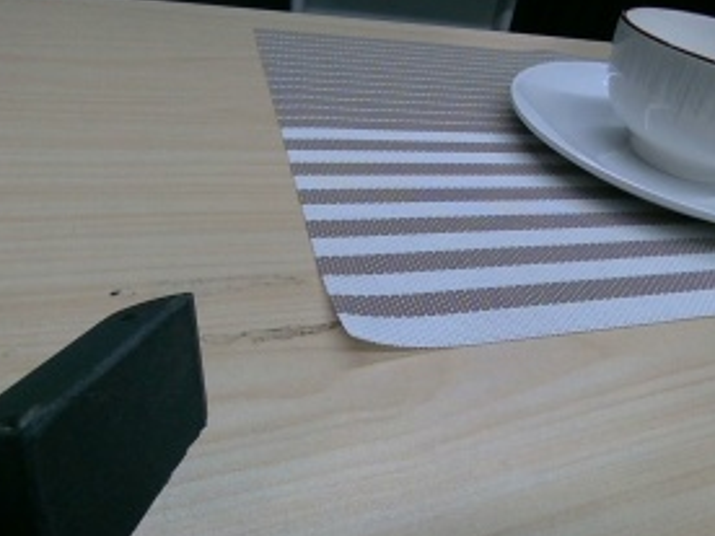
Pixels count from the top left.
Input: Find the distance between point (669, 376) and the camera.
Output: 0.174 m
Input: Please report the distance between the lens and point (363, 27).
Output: 0.431 m
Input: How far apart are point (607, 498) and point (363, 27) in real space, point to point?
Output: 0.385 m
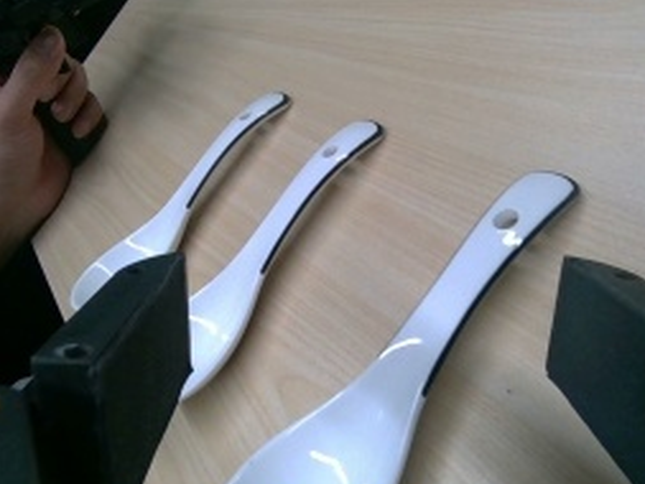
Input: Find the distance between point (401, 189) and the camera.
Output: 0.187 m
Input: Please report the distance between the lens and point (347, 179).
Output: 0.206 m
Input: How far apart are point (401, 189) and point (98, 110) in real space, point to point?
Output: 0.286 m
